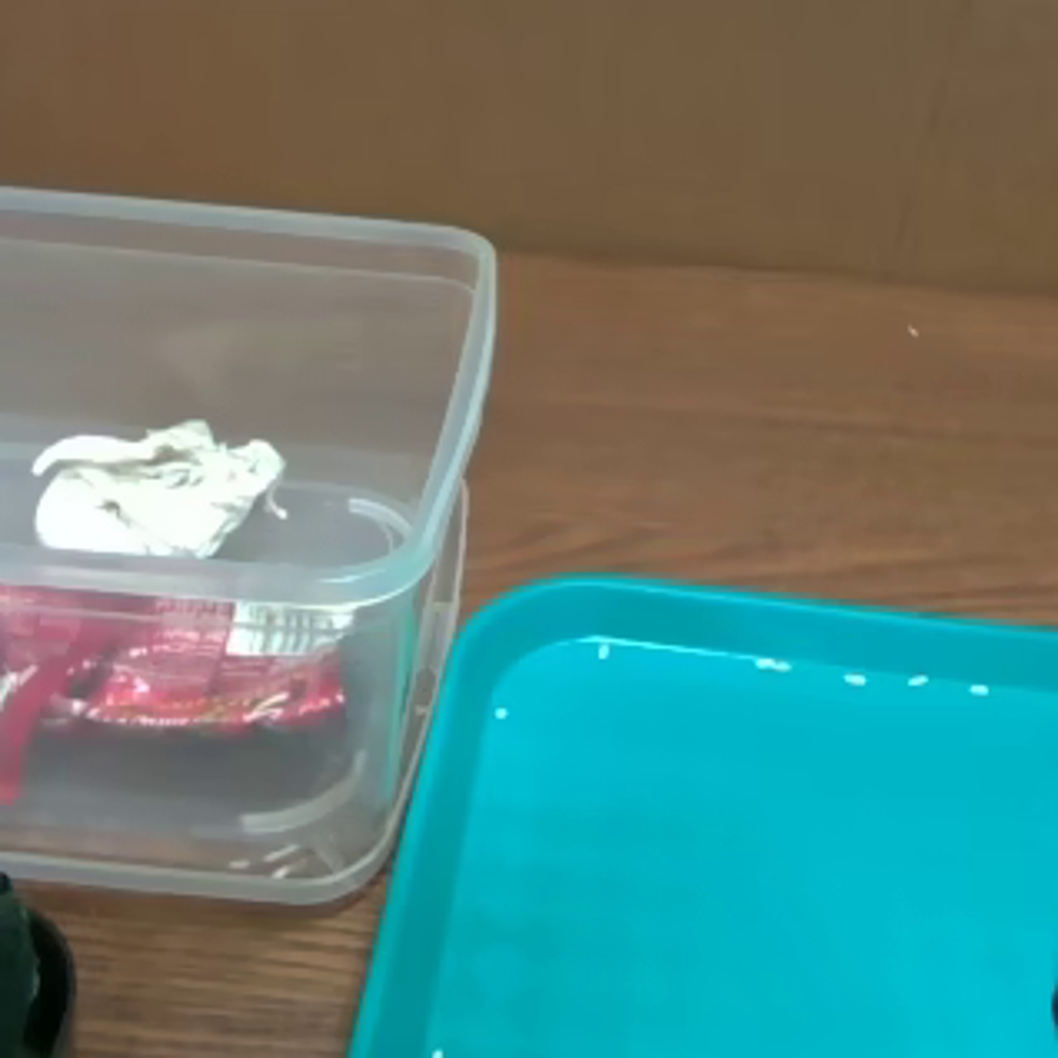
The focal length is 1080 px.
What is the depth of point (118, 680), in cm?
24.0
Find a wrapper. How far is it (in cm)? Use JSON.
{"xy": [118, 677], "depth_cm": 23.9}
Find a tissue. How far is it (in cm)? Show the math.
Location: (164, 487)
Opposite edges: (44, 489), (271, 489)
Size in the image = 271 − 44 = 227 px
True size ≈ 7.2 cm
Depth = focal length × true size / size in the image = 1080 × 7.2 / 227 = 34.3 cm
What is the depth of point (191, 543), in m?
0.324
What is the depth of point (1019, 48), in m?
0.539
